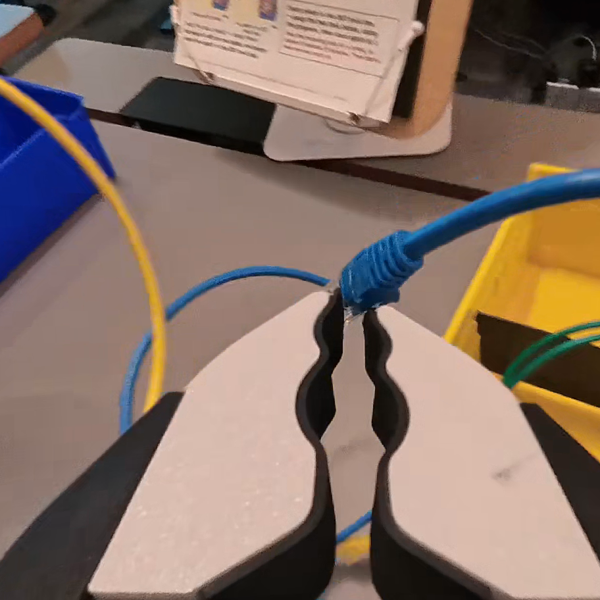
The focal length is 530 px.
Query: If I drew a straight line from the point at (x=512, y=574) to the point at (x=528, y=311), how long would it be? I need it in inches.
Result: 16.9
Query: what depth is the point at (x=80, y=125) at
I need it in inches.
Result: 25.6
Query: What is the Euclidean distance between the point at (x=328, y=230) and the point at (x=379, y=99)? I need it in inches.
Result: 5.6
Query: Work out how far the point at (x=512, y=574) is from the camera's viewpoint. I need it in inches.
Result: 2.4
Query: Measure how far the point at (x=80, y=125) and the point at (x=464, y=64) are from each other. I need it in inches.
Result: 65.7
Query: From where this photo was taken, how far away is the point at (x=464, y=64)? I need it in inches.
Result: 76.1
Query: Say the depth of the point at (x=379, y=99). I need it in inches.
Result: 19.4
Query: How much farther than the point at (x=193, y=477) is the point at (x=328, y=230) from the camera? I need it in inches.
Result: 19.5
